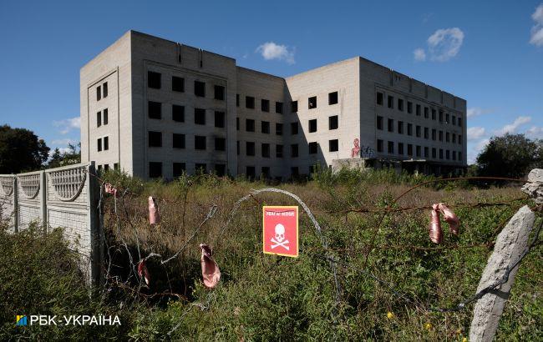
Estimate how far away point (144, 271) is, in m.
4.699
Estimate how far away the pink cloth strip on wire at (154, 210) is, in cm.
492.6
